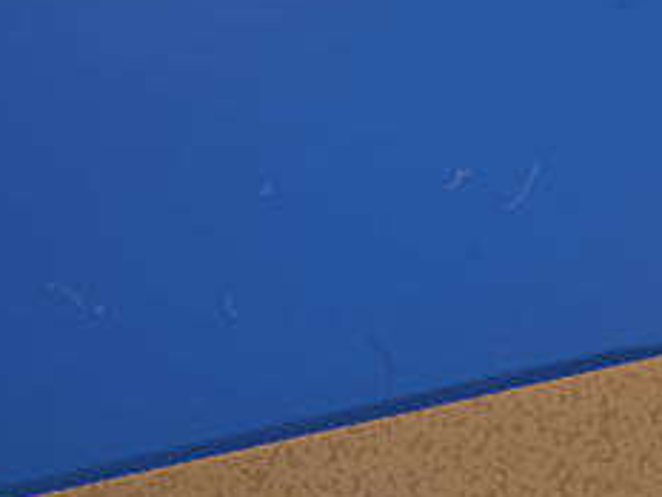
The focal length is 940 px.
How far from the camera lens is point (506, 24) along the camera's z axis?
280 millimetres

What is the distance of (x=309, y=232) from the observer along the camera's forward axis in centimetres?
26.7

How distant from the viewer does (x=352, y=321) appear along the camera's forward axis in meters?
0.262

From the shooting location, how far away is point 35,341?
26.1 cm
